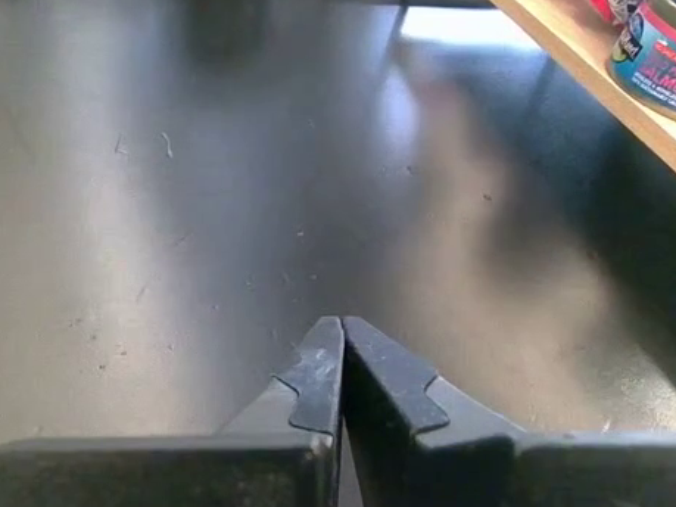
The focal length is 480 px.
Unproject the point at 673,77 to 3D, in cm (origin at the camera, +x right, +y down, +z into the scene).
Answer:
(17.0, -9.0, 25.6)

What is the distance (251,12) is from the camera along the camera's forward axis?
335 mm

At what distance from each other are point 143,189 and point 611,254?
0.232 meters

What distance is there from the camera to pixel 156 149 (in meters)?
0.225

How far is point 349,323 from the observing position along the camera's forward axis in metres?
0.100

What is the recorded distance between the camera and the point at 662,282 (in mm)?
249

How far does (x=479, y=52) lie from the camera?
37.2 centimetres

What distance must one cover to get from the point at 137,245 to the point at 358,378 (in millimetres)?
136

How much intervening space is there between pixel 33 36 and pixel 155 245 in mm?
176

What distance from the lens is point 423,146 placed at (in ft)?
0.905

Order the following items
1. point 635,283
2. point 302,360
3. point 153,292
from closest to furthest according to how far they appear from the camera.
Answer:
point 302,360, point 153,292, point 635,283

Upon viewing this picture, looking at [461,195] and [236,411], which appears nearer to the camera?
[236,411]

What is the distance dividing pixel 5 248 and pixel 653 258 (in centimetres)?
30.2

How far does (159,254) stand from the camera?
18.6 centimetres

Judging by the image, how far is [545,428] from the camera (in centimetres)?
18.0

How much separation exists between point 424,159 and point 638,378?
142 millimetres

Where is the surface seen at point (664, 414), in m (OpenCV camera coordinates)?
(0.128, 0.063, 0.197)

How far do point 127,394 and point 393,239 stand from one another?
13.0cm

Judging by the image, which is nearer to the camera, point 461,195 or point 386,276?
point 386,276

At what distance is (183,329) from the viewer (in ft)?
0.553

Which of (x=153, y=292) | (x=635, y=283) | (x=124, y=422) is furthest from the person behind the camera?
(x=635, y=283)

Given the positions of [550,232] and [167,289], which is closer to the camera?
[167,289]

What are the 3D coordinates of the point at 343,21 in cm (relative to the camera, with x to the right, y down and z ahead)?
(0.4, -17.4, 35.8)
